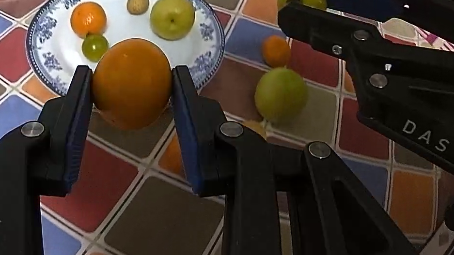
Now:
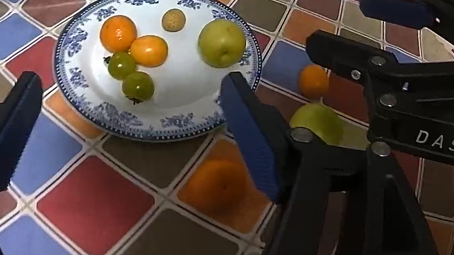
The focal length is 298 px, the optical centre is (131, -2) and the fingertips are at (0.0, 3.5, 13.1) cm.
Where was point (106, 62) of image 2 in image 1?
[78, 45]
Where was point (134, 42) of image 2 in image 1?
[104, 25]
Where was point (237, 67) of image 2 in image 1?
[200, 43]
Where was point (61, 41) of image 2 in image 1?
[32, 30]
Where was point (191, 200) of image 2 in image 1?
[173, 167]
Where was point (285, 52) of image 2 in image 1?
[246, 28]
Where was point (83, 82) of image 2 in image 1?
[57, 66]
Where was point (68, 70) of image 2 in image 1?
[41, 56]
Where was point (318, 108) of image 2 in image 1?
[283, 73]
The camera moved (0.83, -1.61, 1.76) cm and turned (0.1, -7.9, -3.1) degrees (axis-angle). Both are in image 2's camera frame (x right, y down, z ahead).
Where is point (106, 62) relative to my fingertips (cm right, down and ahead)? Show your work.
In image 1: (78, 45)
Lens distortion: small
With the camera's turn undone = (78, 45) rotated by (-0.1, 7.9, 3.1) degrees = (117, 43)
Shift in y = 43 − 62 = -19 px
Pixels from centre = 43 − (-2) = 45 px
Depth = (focal length × move down − pixels from centre × move ahead) / shift = (298 × (-1.61) − 45 × 1.76) / (-19) = (-479.78 − 79.2) / (-19) = -558.98 / (-19) = 29.4 cm
Right of the camera ≈ -2.5 cm
Down from the camera ≈ 6.5 cm
Offset = (right, down, depth) − fingertips = (-2.5, 6.5, 29.4) − (0.0, 3.5, 13.1) = (-2.5, 3.0, 16.3) cm
Would closing now pinch that exact spot? no
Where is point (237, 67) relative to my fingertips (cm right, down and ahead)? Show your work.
In image 1: (200, 43)
Lens distortion: too large to triangulate
Depth ≈ 28.4 cm
Right of the camera ≈ 10.8 cm
Down from the camera ≈ 7.0 cm
Offset = (right, down, depth) − fingertips = (10.8, 7.0, 28.4) − (0.0, 3.5, 13.1) = (10.8, 3.5, 15.3) cm
Would closing now pinch that exact spot? no
